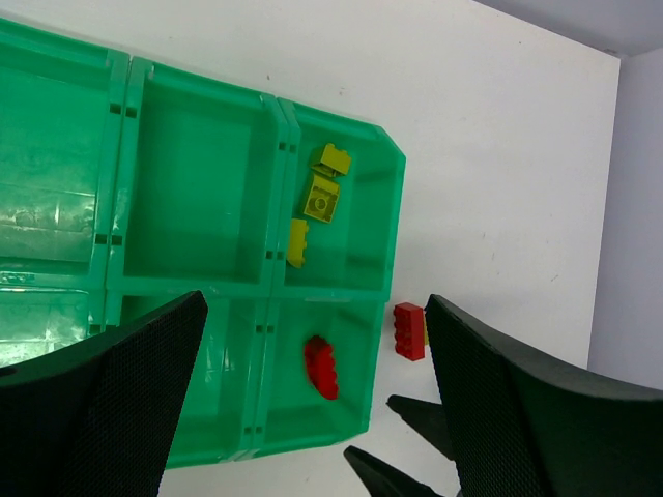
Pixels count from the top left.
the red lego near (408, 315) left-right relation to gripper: Right
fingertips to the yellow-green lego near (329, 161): 271mm
